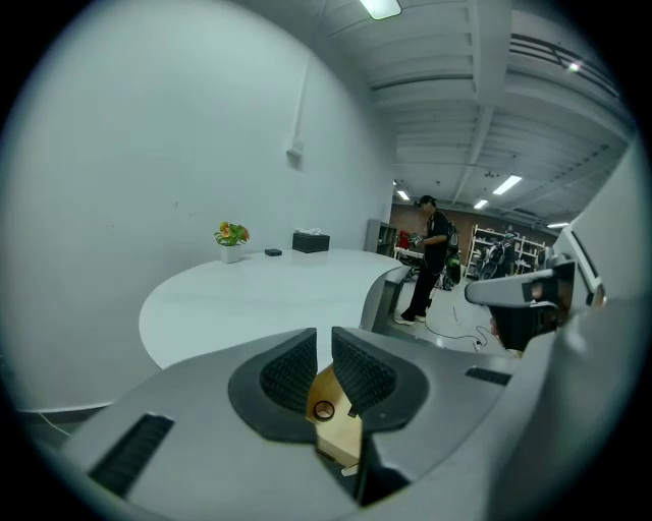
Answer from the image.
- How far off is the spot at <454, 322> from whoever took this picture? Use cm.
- about 177.1 centimeters
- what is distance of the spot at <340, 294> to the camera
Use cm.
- about 41.0 centimeters
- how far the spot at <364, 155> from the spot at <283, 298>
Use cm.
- about 150.7 centimeters
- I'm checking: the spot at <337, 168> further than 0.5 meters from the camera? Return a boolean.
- true
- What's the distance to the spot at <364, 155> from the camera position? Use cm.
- about 128.7 centimeters
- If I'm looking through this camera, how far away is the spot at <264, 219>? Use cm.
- about 70.9 centimeters
